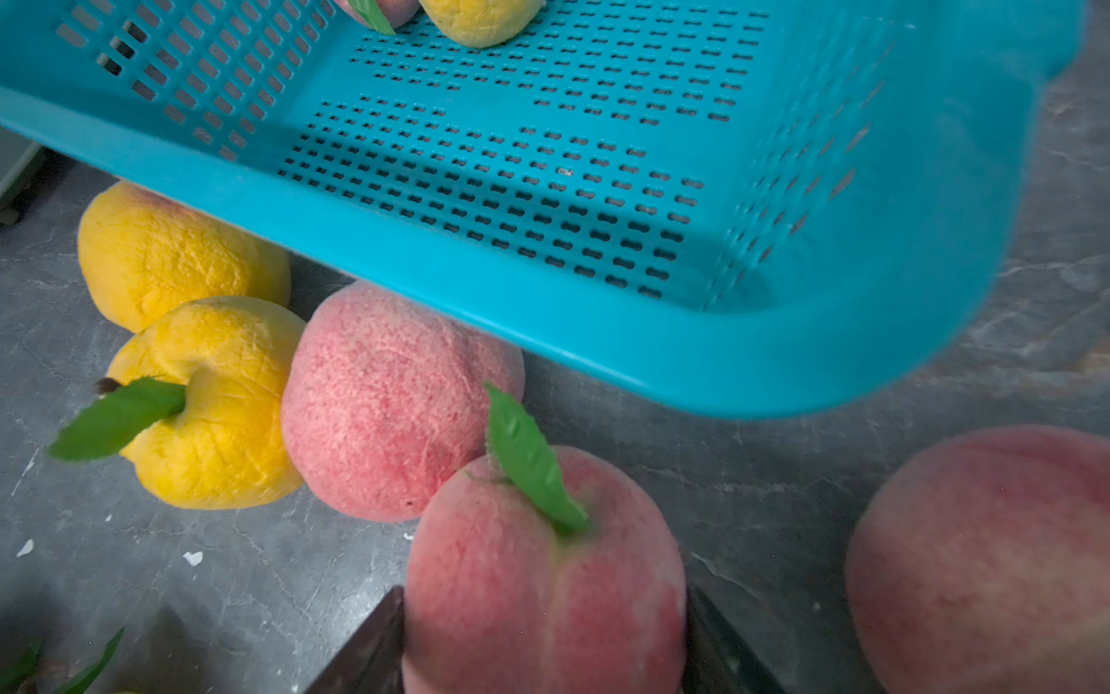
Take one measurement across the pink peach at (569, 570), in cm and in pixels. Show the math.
True size ≈ 6.0 cm
Edge pixels: (408, 570), (683, 570)
Size in the image = 683 − 408 = 275 px
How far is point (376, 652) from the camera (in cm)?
7.2
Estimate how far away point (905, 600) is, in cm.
8.8
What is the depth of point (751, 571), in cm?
13.1
